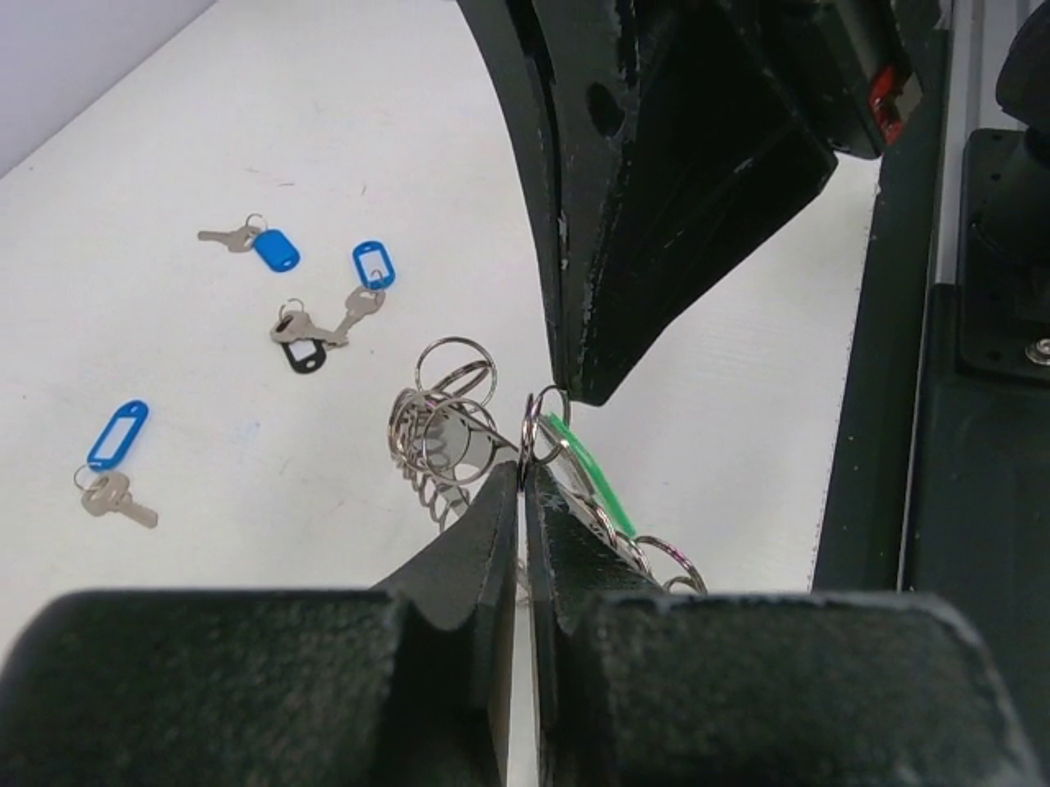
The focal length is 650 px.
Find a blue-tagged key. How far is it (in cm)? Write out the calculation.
Pixel: (122, 430)
Edge pixels: (96, 469), (140, 402)
Apparent span = √((140 - 96)² + (469 - 402)²) = 80 px
True span ≈ 4.6 cm
Depth = focal length × true span / apparent span = 650 × 4.6 / 80 = 37.4 cm
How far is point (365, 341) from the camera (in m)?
0.391
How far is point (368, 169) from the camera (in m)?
0.488
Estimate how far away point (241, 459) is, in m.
0.355
